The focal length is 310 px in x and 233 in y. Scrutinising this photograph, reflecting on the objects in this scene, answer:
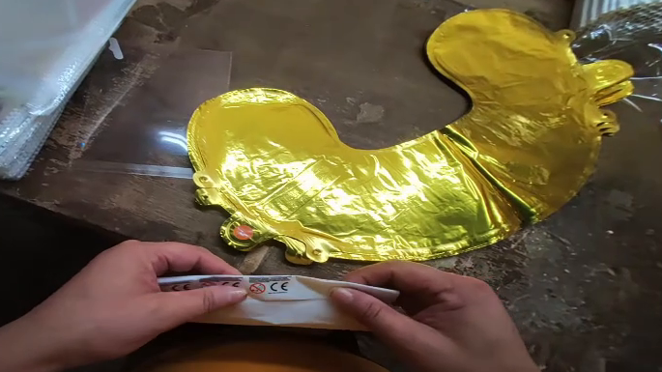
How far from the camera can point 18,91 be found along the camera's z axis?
0.610 ft

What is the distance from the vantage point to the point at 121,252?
0.453 feet

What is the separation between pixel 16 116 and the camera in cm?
17.9

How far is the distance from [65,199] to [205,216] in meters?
0.113

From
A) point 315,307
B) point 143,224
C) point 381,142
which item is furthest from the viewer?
point 381,142

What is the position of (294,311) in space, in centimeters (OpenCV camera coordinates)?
(-2.1, 10.7, 18.6)

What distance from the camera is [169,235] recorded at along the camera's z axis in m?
0.215

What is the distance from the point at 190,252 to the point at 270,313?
7.5 centimetres

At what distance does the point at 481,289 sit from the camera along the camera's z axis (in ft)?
0.603

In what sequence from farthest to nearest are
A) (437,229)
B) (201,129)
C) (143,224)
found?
(437,229), (201,129), (143,224)

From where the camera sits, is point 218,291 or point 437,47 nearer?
point 218,291

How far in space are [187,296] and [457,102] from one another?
363 millimetres

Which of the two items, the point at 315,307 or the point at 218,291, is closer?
the point at 218,291

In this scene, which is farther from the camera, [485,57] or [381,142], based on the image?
[485,57]

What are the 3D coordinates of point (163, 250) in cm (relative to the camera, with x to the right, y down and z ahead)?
(-9.2, 4.6, 15.1)

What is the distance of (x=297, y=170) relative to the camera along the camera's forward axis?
281 mm

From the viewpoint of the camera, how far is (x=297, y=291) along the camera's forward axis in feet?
0.610

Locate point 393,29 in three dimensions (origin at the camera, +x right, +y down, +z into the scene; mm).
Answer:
(57, -219, 420)

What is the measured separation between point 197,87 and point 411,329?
0.310 meters

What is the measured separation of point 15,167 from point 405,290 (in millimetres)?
294

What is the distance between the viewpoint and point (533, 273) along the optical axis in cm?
32.4

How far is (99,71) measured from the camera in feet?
0.861

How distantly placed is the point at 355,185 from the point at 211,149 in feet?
0.436
